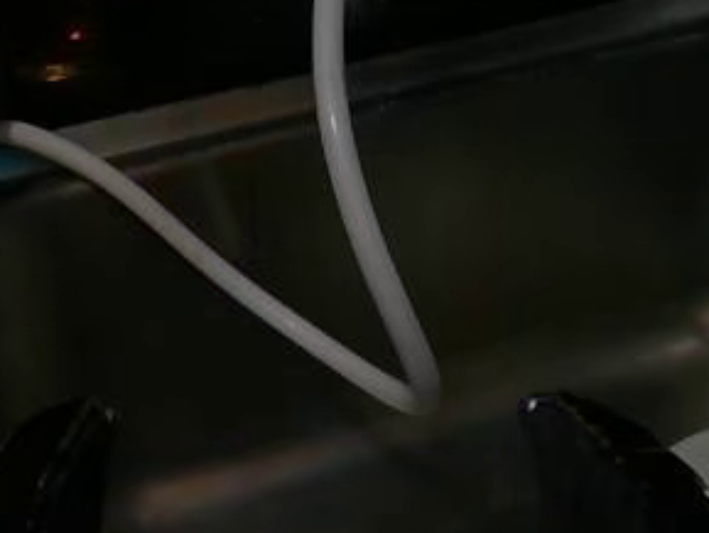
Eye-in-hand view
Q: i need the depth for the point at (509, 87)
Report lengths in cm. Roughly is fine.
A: Approximately 49 cm
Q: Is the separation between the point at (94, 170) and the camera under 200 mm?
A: No
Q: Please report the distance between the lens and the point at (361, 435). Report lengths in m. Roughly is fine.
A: Approximately 0.53 m
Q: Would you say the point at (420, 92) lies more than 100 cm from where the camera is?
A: No
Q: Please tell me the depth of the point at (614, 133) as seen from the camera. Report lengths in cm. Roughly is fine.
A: Approximately 53 cm
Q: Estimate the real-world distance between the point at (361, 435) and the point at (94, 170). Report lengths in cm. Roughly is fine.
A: Approximately 21 cm
